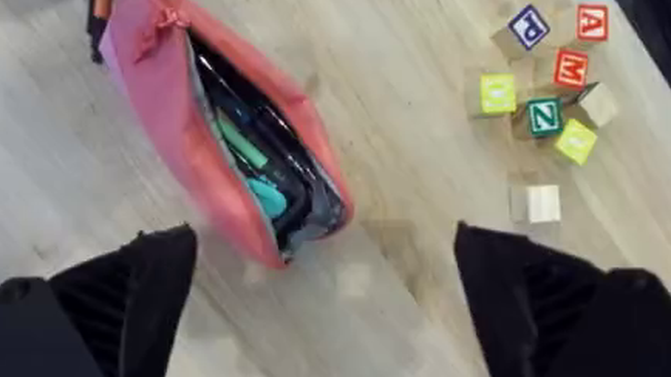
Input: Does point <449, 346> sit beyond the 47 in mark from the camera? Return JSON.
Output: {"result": false}
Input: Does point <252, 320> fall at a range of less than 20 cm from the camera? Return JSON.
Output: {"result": false}
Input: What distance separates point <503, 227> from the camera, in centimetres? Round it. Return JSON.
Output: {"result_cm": 50}
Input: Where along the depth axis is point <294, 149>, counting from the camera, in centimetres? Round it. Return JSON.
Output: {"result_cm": 43}
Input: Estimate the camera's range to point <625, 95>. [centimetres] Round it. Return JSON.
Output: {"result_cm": 53}
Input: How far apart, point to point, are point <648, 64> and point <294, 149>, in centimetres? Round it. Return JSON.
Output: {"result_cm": 35}
